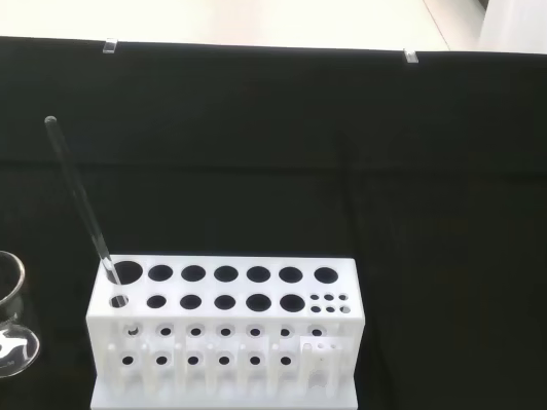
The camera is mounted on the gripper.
### Is the point at (19, 16) or the white test tube rack at (223, 330) the nearer one?
The white test tube rack at (223, 330).

### closer one? the point at (186, 366) / the point at (407, 15)
The point at (186, 366).

### ok so the point at (35, 101) and the point at (136, 355), which one is further away from the camera in this shot
The point at (35, 101).

### For this image, determine the depth of the point at (154, 92).
92.4 cm.

### Distance of the point at (457, 127) from the lens?
90.1 cm.

